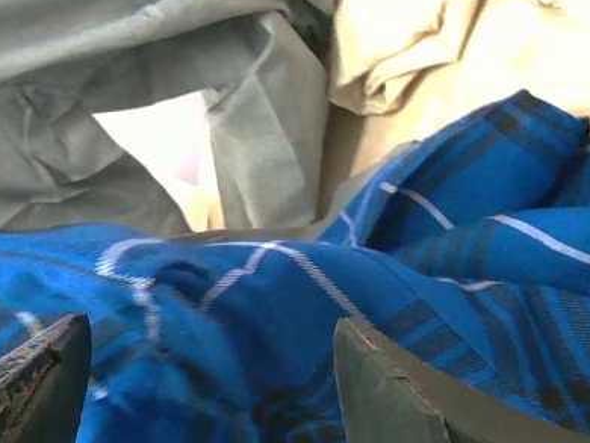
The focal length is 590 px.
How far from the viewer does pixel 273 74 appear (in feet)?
1.266

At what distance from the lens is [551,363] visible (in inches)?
7.71

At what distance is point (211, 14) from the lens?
350 mm

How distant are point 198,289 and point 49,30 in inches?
9.77

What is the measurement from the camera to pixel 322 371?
0.540 feet

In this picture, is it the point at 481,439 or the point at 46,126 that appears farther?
the point at 46,126

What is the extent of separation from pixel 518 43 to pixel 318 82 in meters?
0.135

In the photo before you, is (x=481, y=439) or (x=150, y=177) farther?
(x=150, y=177)

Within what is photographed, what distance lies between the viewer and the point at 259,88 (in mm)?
389

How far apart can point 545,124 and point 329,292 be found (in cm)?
13.6

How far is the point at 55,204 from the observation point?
35.7 cm

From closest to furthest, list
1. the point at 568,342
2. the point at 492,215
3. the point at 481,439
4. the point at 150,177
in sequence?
the point at 481,439
the point at 568,342
the point at 492,215
the point at 150,177

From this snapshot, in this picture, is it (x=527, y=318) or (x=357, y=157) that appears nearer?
(x=527, y=318)

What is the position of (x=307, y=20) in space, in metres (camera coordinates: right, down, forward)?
(0.008, -0.139, 0.423)

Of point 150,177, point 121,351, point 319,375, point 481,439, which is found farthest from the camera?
point 150,177

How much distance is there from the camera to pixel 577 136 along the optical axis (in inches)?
10.00

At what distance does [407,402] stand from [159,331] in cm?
6.3

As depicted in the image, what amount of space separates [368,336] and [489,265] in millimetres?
101

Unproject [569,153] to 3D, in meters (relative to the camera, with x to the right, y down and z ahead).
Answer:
(0.110, -0.027, 0.253)

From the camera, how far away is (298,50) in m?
0.395

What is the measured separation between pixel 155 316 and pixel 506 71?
0.273 m

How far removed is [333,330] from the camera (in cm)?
16.5

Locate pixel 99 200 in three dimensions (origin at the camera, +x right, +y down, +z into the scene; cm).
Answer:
(-12.5, -1.4, 36.8)
